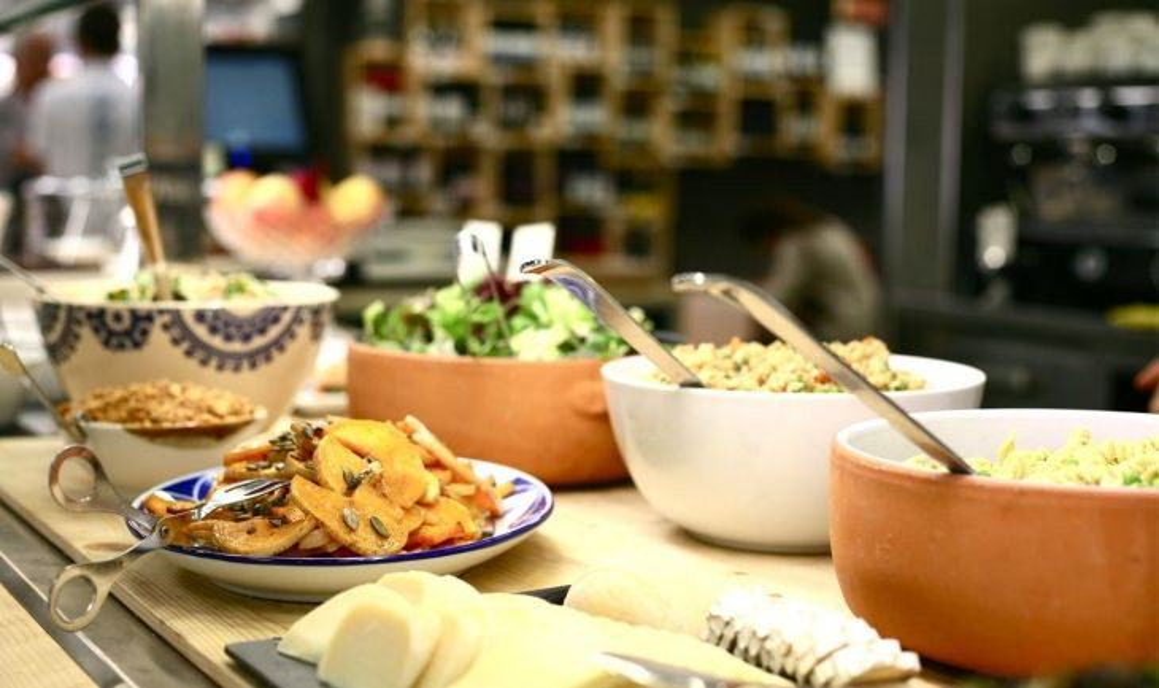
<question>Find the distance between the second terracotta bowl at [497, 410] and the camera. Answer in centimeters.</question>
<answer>196.6 centimeters from the camera.</answer>
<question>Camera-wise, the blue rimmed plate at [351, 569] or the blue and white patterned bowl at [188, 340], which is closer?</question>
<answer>the blue rimmed plate</answer>
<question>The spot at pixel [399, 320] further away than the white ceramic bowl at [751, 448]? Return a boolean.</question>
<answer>True</answer>
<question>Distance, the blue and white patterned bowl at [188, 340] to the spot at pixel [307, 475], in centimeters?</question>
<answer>approx 46.3 centimeters</answer>
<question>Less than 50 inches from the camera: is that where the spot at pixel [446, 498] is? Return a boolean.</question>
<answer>False</answer>
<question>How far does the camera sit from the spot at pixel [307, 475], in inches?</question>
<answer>62.8 inches.</answer>
